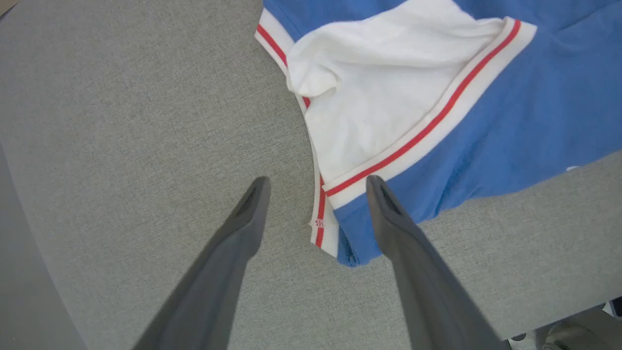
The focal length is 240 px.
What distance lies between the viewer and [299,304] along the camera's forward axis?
0.207 m

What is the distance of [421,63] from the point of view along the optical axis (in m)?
0.158

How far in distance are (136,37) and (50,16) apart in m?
0.111

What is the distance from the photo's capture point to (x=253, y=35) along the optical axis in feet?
0.575

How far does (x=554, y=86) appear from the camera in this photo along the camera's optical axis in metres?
0.153

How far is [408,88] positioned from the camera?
16.2 centimetres

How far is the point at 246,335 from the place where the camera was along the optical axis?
0.714 feet

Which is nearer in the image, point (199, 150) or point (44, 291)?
point (199, 150)

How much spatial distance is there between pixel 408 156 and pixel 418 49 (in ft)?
0.234

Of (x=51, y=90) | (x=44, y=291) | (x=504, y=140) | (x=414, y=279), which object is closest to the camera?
(x=414, y=279)

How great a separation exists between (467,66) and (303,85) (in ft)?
0.362

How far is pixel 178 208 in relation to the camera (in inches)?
8.01

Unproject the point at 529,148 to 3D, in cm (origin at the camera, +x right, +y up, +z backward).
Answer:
(14.9, 1.8, -16.1)

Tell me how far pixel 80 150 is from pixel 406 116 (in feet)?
0.929

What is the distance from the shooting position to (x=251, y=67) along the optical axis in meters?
0.178

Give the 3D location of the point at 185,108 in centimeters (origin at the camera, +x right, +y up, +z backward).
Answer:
(-10.1, 5.4, -19.0)

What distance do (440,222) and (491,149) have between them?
61 millimetres

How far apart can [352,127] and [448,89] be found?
66 mm

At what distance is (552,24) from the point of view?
149 millimetres

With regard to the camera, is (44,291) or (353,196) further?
(44,291)

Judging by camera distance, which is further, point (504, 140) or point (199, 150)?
point (199, 150)

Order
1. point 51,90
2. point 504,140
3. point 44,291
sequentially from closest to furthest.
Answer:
point 504,140
point 51,90
point 44,291

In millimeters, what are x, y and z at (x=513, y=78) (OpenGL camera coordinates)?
(134, 64, -155)
